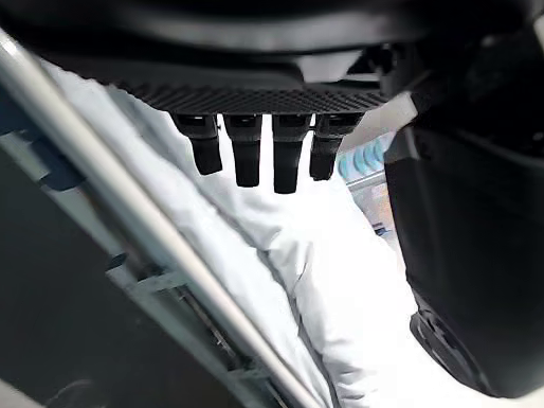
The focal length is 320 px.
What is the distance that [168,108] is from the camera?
0.078 metres

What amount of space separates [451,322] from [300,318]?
377mm

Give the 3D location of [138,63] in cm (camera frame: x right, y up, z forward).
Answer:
(-2.2, 2.3, 5.5)

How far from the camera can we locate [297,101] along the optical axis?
0.225ft

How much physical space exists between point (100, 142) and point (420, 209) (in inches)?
10.79

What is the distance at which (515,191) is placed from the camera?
4.7cm

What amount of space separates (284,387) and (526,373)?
0.380 m

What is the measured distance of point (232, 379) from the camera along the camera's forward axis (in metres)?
0.407

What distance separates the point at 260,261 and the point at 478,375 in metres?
0.319

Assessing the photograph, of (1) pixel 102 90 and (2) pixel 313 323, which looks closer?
(1) pixel 102 90

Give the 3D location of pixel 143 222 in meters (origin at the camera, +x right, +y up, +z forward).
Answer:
(-0.119, -0.017, 0.300)

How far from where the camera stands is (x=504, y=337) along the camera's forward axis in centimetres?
6.2

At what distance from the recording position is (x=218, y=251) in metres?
0.340

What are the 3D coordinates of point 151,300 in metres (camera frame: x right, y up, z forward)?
(-0.136, -0.109, 0.361)

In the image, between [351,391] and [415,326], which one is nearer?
[415,326]

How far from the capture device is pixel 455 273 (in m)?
0.062

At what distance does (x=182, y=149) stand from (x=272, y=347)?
24.9 centimetres

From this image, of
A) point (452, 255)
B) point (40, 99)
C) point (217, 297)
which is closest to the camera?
point (452, 255)

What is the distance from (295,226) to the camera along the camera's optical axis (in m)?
0.396

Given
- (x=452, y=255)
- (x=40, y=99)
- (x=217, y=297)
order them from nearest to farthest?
(x=452, y=255) → (x=40, y=99) → (x=217, y=297)

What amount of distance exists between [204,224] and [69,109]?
14.8 cm

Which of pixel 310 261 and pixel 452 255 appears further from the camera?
pixel 310 261

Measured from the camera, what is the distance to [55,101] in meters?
0.253
